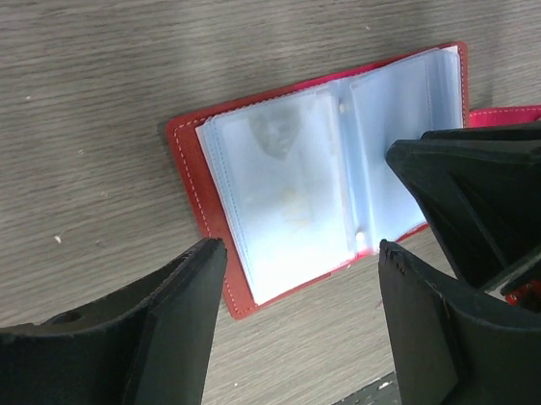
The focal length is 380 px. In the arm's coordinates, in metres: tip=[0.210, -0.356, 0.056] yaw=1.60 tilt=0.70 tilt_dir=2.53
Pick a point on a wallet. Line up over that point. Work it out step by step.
Wallet: at (287, 177)
Where the gripper would land: (268, 220)
Offset right in the picture ≈ 0.010 m
Offset up in the picture ≈ 0.020 m
Picture right, in the arm's axes = (cos(yaw), sin(yaw)) = (cos(1.60), sin(1.60)) = (-0.029, 1.000)
Picture up, in the arm's axes = (-sin(yaw), cos(yaw)) = (-1.000, -0.029)
Move = offset right * picture right + offset up * picture up = 0.010 * (-0.029, 1.000) + 0.020 * (-1.000, -0.029) = (-0.020, 0.009) m
Goal = tip + move = (0.210, -0.356) + (-0.020, 0.009) = (0.190, -0.347) m
Length of the move = sqrt((-0.020)^2 + 0.009^2) = 0.022 m
Lined up before moving (within 0.02 m)? 0.022 >= 0.02, so no
